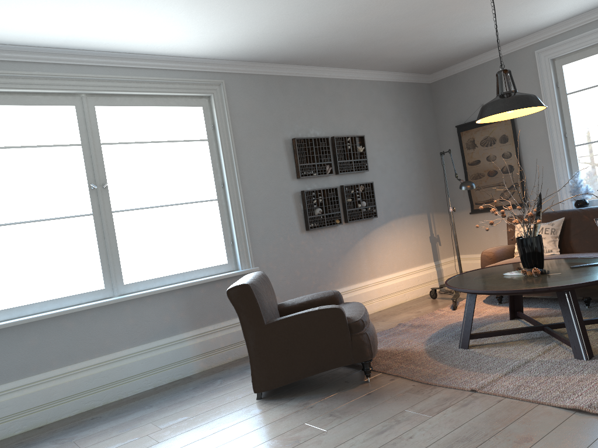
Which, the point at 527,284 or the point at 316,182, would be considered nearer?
the point at 527,284

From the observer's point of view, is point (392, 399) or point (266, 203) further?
point (266, 203)

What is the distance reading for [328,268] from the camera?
546 centimetres

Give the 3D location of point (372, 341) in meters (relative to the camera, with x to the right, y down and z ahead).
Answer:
(0.50, 0.82, 3.50)

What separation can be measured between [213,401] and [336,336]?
998 mm

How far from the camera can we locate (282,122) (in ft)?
17.3

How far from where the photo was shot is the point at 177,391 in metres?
3.98

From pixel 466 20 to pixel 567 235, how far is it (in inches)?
89.6

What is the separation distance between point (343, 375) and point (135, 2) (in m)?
2.92

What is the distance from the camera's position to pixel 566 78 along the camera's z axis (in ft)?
18.1

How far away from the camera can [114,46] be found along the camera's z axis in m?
4.09

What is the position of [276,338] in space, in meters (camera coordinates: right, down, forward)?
(-0.15, 0.78, 3.43)

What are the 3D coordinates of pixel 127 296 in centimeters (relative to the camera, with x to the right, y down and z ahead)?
(-136, 60, 410)

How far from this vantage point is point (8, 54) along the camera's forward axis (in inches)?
149

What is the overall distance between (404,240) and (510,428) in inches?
151

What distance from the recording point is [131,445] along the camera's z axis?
9.95 ft

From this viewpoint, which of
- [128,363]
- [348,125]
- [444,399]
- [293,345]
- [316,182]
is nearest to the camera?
[444,399]

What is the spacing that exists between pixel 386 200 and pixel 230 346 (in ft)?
8.47

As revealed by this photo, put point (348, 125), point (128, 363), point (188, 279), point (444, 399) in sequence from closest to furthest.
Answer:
point (444, 399) < point (128, 363) < point (188, 279) < point (348, 125)

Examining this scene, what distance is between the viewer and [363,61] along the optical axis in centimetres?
562

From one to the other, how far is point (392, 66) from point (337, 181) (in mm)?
1564

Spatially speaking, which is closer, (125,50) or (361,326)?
(361,326)

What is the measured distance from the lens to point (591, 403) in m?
2.54
